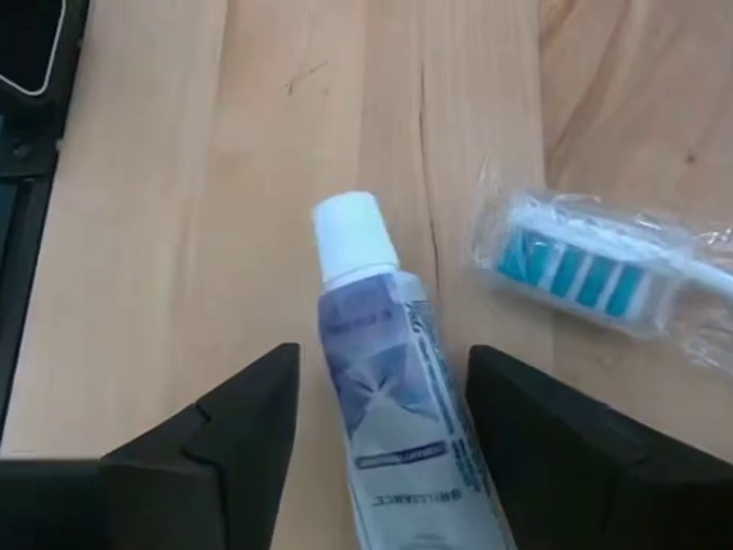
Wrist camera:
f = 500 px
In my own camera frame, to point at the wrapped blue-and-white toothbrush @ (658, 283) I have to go up.
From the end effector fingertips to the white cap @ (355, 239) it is 1.1 in.
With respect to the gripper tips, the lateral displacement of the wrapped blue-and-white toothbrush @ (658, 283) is 2.0 in right.
